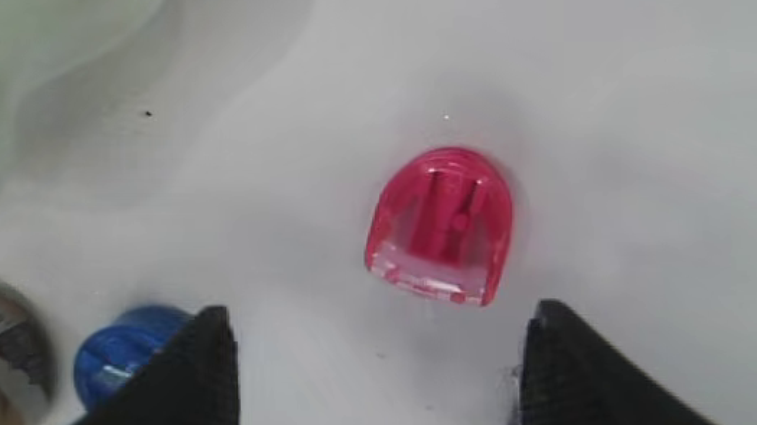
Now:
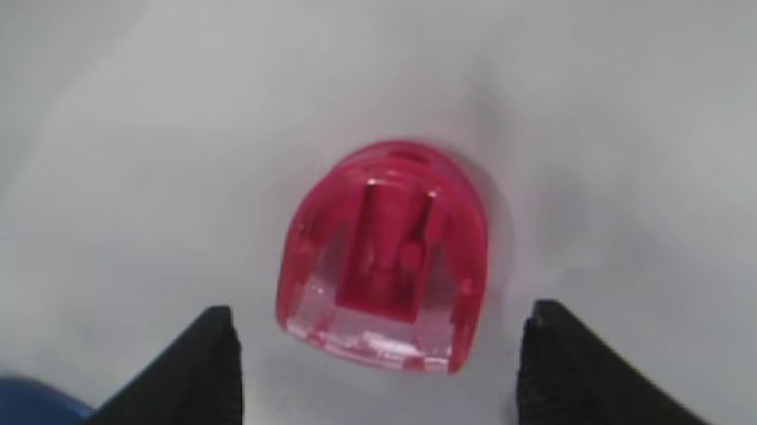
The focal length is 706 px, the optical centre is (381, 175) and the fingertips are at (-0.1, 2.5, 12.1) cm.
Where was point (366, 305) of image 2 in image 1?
[427, 255]
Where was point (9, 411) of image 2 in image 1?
[161, 323]
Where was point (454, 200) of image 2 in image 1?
[492, 186]
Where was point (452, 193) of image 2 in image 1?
[491, 181]
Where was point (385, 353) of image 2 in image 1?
[438, 290]
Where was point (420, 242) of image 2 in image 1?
[467, 213]
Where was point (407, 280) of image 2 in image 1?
[456, 239]
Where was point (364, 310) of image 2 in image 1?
[425, 258]
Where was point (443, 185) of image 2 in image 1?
[486, 175]
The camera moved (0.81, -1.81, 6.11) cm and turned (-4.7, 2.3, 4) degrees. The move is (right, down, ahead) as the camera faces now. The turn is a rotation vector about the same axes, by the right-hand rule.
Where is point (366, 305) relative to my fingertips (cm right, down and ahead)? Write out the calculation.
In image 1: (427, 255)
Lens distortion: small
Without the rotation = (427, 255) rotated by (4.7, -2.3, -4) degrees = (402, 194)
Disparity in y = 194 − 305 = -111 px
Pixels from centre = 194 − 175 = 19 px
Depth = (focal length × move down − pixels from centre × move ahead) / disparity = (706 × (-1.81) − 19 × 6.11) / (-111) = (-1277.86 − 116.09) / (-111) = -1393.95 / (-111) = 12.6 cm
Right of the camera = (x − centre x) × depth / focal length = (366 − 381) × 12.6 / 706 = -0.3 cm
Down from the camera = (y − centre y) × depth / focal length = (305 − 175) × 12.6 / 706 = 2.3 cm
From the fingertips = (right, down, depth) − fingertips = (-0.3, 2.3, 12.6) − (-0.1, 2.5, 12.1) = (-0.2, -0.2, 0.5) cm
If I closed now, would that point be between the fingertips? maybe
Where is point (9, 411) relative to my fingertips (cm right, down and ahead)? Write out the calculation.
In image 1: (161, 323)
Lens distortion: small
Without the rotation = (161, 323) rotated by (4.7, -2.3, -4) degrees = (142, 281)
Disparity in x = 142 − 9 = 133 px
Pixels from centre = 142 − 381 = -239 px
Depth = (focal length × move right − pixels from centre × move ahead) / disparity = (706 × 0.81 − (-239) × 6.11) / 133 = (571.86 − (-1460.29)) / 133 = 2032.15 / 133 = 15.3 cm
Right of the camera = (x − centre x) × depth / focal length = (9 − 381) × 15.3 / 706 = -8.1 cm
Down from the camera = (y − centre y) × depth / focal length = (411 − 175) × 15.3 / 706 = 5.1 cm
From the fingertips = (right, down, depth) − fingertips = (-8.1, 5.1, 15.3) − (-0.1, 2.5, 12.1) = (-8.0, 2.6, 3.2) cm
If I closed now, would that point be between the fingertips? no
